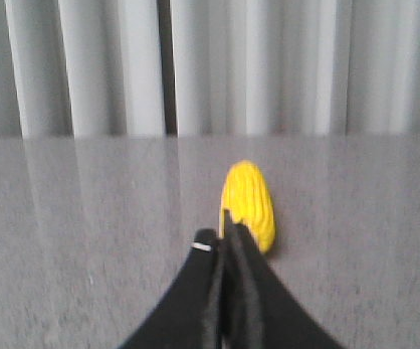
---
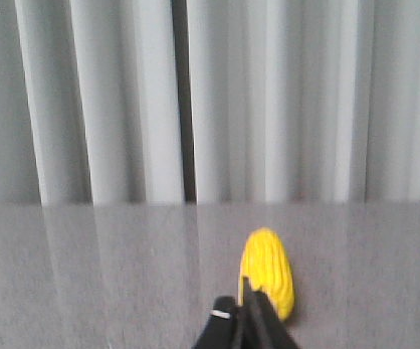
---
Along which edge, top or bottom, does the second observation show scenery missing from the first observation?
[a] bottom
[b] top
[b] top

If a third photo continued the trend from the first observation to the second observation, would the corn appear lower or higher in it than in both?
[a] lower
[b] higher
[a] lower

